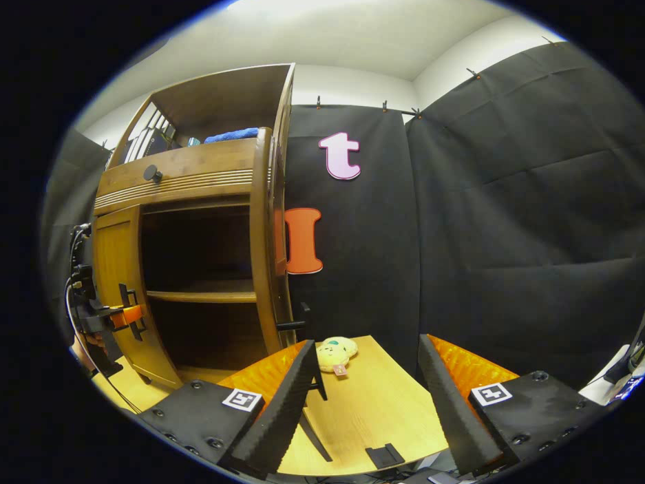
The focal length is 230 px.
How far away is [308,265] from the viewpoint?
3.262ft

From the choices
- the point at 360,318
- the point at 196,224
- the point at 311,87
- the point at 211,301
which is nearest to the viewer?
the point at 211,301

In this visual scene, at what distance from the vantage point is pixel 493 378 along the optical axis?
5.8 cm

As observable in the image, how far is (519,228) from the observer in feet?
1.810

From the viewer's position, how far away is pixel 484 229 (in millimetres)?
706

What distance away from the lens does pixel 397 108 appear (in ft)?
3.695

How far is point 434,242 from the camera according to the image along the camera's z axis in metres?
0.972

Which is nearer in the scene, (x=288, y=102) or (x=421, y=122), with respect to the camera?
(x=288, y=102)

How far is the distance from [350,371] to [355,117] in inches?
54.83

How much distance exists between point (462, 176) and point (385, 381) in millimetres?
1002

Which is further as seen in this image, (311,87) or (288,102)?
(311,87)

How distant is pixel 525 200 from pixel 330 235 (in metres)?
0.844

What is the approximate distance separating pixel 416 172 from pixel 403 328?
969 millimetres

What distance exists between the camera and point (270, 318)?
0.537 feet

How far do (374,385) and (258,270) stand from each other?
0.623 meters

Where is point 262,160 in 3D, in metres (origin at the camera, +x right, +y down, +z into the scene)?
(-0.052, -0.076, 0.167)

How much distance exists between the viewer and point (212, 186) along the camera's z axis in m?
0.415

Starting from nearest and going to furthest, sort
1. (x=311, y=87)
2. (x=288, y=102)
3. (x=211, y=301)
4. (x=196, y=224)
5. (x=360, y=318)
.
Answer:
(x=211, y=301), (x=288, y=102), (x=196, y=224), (x=360, y=318), (x=311, y=87)

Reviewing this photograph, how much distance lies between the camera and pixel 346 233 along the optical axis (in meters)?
1.012

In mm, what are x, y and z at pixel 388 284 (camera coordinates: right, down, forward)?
(316, 236, 1007)

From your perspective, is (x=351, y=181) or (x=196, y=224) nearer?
(x=196, y=224)

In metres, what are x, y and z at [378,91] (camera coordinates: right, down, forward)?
(0.477, -1.763, 1.709)

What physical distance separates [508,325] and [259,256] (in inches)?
35.29
